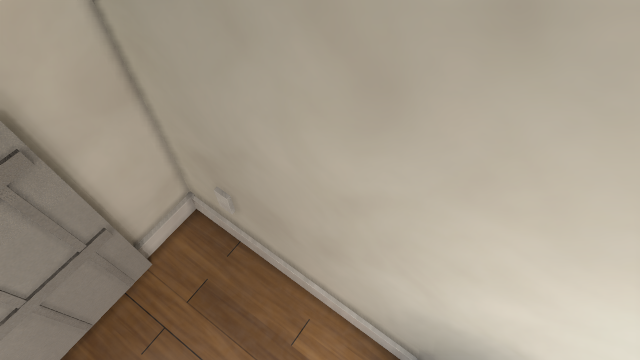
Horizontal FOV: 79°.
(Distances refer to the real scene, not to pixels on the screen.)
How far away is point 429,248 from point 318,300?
1.01 m

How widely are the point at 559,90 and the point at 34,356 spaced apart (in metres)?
1.78

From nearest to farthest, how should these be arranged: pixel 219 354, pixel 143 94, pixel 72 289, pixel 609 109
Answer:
pixel 609 109, pixel 143 94, pixel 72 289, pixel 219 354

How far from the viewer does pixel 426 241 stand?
84.0 centimetres

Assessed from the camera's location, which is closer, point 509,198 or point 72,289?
point 509,198

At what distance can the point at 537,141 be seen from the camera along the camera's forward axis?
1.602 feet

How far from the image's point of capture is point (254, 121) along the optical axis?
0.92 metres

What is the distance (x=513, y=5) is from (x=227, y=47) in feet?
1.75

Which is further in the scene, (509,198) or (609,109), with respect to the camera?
(509,198)

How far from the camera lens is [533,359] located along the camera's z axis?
0.94 meters

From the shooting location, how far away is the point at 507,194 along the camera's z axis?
0.59 m

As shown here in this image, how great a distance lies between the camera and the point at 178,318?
5.541 feet

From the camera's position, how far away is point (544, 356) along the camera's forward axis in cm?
89.5

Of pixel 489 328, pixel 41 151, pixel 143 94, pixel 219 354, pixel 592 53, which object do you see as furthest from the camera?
pixel 219 354

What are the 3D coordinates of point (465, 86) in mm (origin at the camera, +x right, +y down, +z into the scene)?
(184, -118, 494)

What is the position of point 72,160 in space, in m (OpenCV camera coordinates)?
(-0.758, -0.060, 1.193)

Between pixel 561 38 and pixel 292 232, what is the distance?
42.69 inches

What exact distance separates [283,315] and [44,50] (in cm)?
129.7

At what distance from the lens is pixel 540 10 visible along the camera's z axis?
1.242 feet

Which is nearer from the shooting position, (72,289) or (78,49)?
(78,49)

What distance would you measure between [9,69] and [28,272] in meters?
0.61

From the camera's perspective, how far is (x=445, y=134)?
576mm

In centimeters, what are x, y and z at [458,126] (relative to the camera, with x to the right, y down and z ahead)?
(19.5, -7.5, 54.9)
